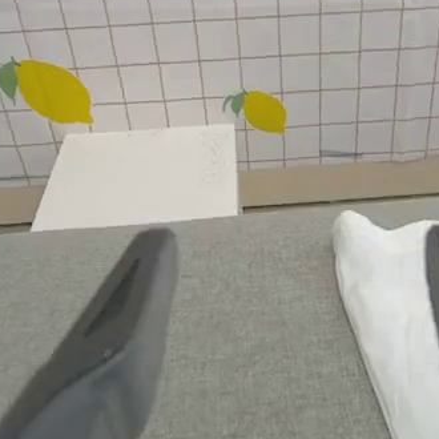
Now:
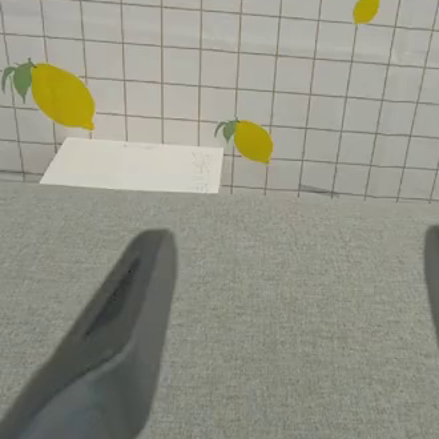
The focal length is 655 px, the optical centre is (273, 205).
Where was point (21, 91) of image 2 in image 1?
[10, 92]
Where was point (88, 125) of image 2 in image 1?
[87, 119]
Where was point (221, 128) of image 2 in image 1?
[229, 102]
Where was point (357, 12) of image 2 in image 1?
out of view
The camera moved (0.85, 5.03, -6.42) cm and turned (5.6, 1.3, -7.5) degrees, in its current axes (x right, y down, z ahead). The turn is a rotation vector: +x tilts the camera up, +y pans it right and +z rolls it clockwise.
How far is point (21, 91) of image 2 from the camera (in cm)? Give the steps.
In image 1: (10, 92)
Lens distortion: small
Corrected for the turn = (10, 92) rotated by (-5.6, -1.3, 7.5) degrees = (9, 122)
Shift in y = 122 − 91 = 31 px
Pixels from centre = 122 − 205 = -83 px
Depth = (focal length × move down − pixels from centre × move ahead) ÷ shift = (655 × 5.03 − (-83) × (-6.42)) ÷ 31 = (3294.65 − 532.86) ÷ 31 = 2761.79 ÷ 31 = 89.1 cm
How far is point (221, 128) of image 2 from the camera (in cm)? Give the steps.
In image 1: (229, 102)
Lens distortion: small
Corrected for the turn = (229, 102) rotated by (-5.6, -1.3, 7.5) degrees = (224, 161)
Shift in y = 161 − 128 = 33 px
Pixels from centre = 161 − 205 = -44 px
Depth = (focal length × move down − pixels from centre × move ahead) ÷ shift = (655 × 5.03 − (-44) × (-6.42)) ÷ 33 = (3294.65 − 282.48) ÷ 33 = 3012.17 ÷ 33 = 91.3 cm
